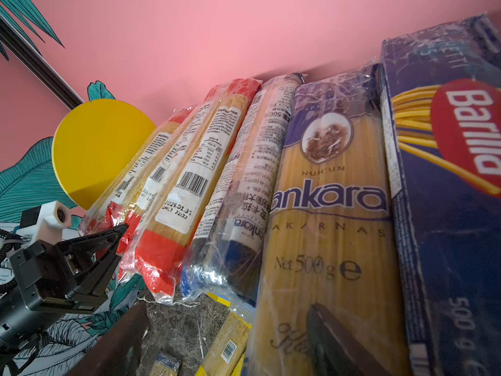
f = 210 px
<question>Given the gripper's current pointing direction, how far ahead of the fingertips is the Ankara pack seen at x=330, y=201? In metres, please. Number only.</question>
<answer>0.05</answer>
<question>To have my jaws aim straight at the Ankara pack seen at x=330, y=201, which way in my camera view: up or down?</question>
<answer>up</answer>
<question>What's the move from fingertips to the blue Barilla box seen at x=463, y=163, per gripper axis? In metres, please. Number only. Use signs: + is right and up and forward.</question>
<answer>(+0.11, +0.06, +0.03)</answer>
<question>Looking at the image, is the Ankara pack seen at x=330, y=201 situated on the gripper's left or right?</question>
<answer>right</answer>
